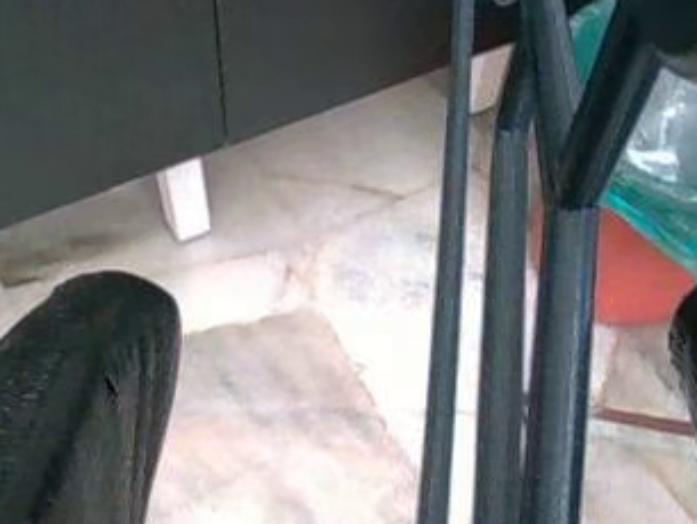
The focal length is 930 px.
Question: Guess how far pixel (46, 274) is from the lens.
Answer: approx. 100.6 cm

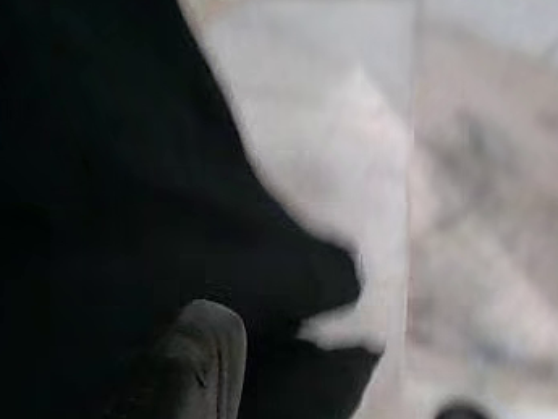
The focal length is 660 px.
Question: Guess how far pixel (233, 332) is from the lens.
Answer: approx. 9.6 cm

